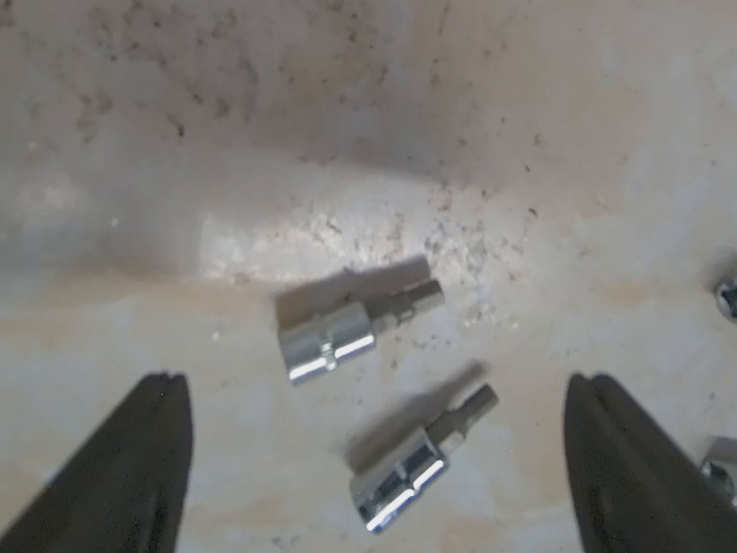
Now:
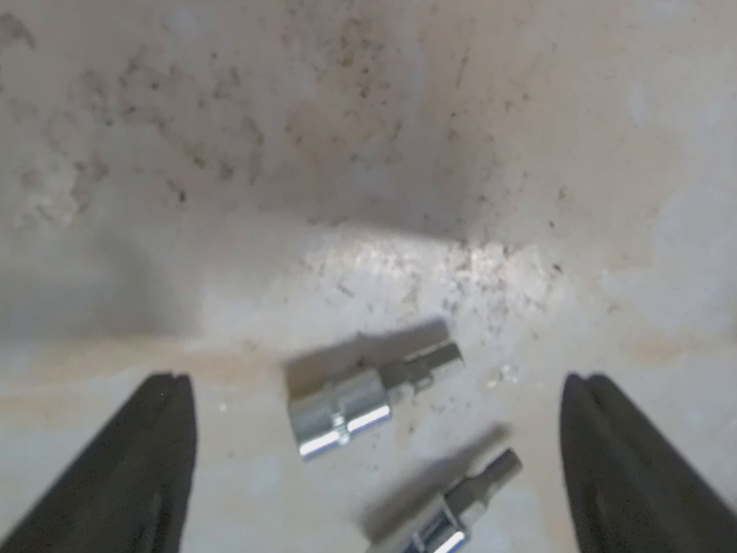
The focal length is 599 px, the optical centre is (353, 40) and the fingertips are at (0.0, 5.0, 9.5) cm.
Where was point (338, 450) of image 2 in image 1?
[325, 377]
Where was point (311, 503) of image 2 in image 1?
[299, 434]
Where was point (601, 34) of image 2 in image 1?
out of view
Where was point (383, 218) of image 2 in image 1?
[370, 158]
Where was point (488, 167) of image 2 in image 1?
[468, 111]
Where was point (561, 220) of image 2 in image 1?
[536, 165]
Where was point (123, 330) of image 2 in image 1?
[123, 259]
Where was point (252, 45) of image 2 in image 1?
out of view
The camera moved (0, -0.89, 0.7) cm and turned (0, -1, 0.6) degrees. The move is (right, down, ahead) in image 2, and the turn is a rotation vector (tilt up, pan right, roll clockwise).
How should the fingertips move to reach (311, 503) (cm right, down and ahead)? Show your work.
Match in image 1: (299, 434)
Lens distortion: small
With the camera's turn undone = (299, 434) rotated by (0, 1, -0.6) degrees = (314, 434)
Disparity in y = 434 - 503 = -69 px
Pixels from centre = 434 - 40 = 394 px
Depth = (focal length * move down - pixels from centre * move ahead) / disparity = (599 * (-0.89) - 394 * 0.7) / (-69) = (-533.11 - 275.8) / (-69) = -808.91 / (-69) = 11.7 cm
Right of the camera ≈ -0.8 cm
Down from the camera ≈ 8.5 cm
From the fingertips = (right, down, depth) - fingertips = (-0.8, 8.5, 11.7) - (0.0, 5.0, 9.5) = (-0.8, 3.5, 2.2) cm
Between the fingers? no
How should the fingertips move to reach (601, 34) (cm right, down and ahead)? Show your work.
Match in image 1: out of view, so can't triangulate
Depth by eye ≈ 10.8 cm
Right of the camera = (x - centre x) * depth / focal length = (601 - 353) * 10.8 / 599 = 4.5 cm
Down from the camera = (y - centre y) * depth / focal length = (34 - 40) * 10.8 / 599 = -0.1 cm
From the fingertips = (right, down, depth) - fingertips = (4.5, -0.1, 10.8) - (0.0, 5.0, 9.5) = (4.5, -5.1, 1.3) cm
Between the fingers? no
